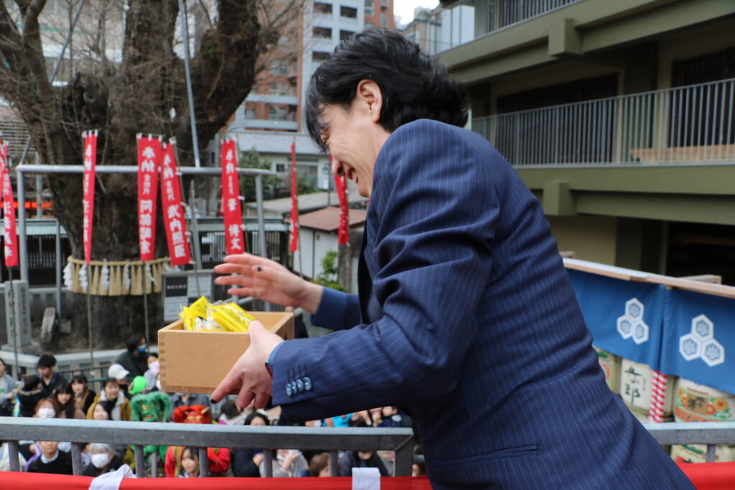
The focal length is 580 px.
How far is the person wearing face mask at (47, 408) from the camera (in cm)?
557.4
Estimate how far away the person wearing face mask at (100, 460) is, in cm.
422.3
